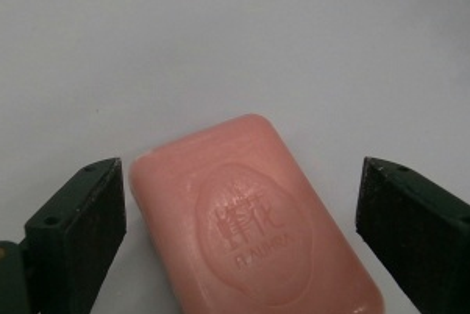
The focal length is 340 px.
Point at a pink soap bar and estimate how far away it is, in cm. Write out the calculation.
Pixel: (274, 286)
Edge pixels: (171, 282), (328, 214)
Size in the image = sqrt((328 - 171)^2 + (282 - 214)^2) = 171 px
True size ≈ 5.0 cm
Depth = focal length * true size / size in the image = 340 * 5.0 / 171 = 9.9 cm
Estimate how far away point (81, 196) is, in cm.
7.6
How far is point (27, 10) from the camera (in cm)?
17.2
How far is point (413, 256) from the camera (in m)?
0.077
